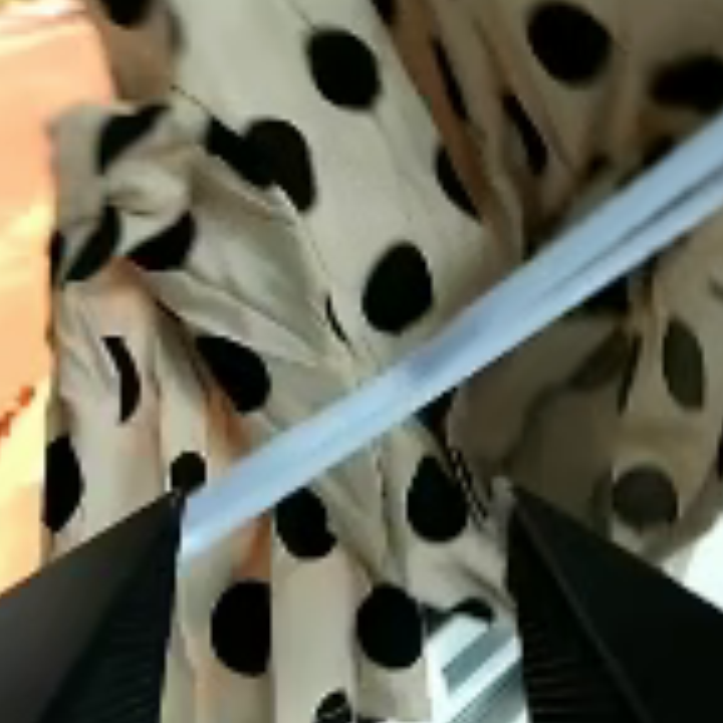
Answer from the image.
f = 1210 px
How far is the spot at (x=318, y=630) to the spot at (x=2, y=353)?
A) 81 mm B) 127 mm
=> B)
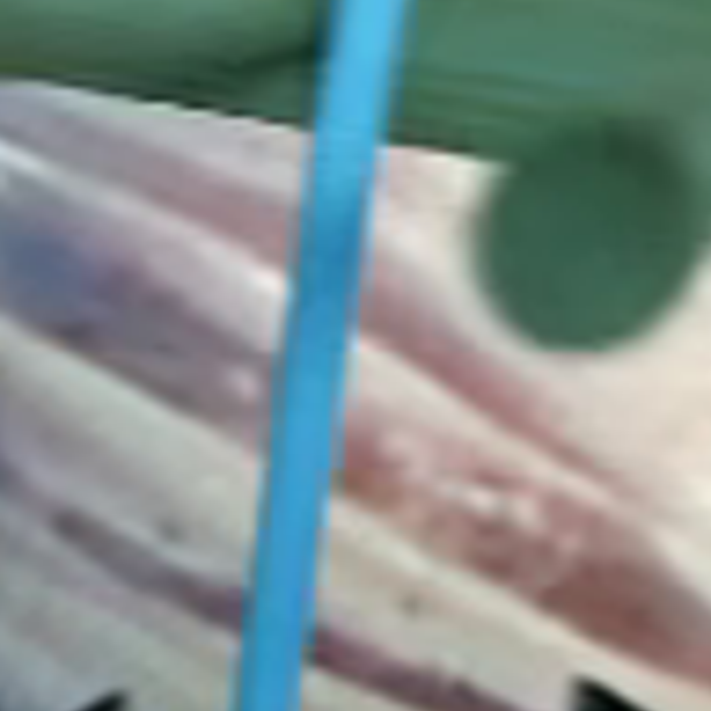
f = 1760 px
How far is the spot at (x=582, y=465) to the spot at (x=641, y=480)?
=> 6 mm
